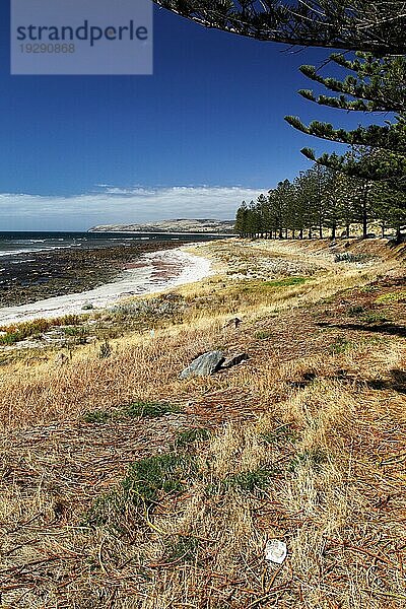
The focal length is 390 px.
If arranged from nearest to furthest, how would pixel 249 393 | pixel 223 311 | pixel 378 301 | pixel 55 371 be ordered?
pixel 249 393 → pixel 55 371 → pixel 378 301 → pixel 223 311

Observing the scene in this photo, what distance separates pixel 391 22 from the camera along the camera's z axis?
11.7 feet

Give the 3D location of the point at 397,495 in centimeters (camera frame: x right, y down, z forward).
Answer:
(138, 136, 274)

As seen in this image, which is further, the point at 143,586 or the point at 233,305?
the point at 233,305

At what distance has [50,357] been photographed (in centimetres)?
1128

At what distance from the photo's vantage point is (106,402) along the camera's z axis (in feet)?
16.5

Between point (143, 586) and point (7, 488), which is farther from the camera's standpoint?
point (7, 488)

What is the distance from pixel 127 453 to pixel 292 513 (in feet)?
5.36

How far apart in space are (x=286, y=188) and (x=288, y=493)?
82.2 m

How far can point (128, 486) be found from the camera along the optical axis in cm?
302

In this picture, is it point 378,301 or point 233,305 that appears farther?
point 233,305

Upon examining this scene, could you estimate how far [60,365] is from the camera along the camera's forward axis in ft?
28.8

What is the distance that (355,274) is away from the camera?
778 inches

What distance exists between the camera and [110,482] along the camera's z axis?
3158 millimetres

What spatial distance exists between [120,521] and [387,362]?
4.04 m

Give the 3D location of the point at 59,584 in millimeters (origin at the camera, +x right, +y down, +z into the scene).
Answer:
(-828, 1612, 2227)

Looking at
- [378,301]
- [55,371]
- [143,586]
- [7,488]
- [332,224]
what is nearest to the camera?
[143,586]

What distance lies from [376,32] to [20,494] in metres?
5.14

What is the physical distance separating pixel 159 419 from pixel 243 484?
61.8 inches

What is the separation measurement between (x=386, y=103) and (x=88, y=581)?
620 centimetres

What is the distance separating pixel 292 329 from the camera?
8055 millimetres

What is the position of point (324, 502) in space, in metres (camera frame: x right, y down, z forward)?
(0.85, 1.39, 2.70)

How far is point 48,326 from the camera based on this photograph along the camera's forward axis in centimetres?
1590
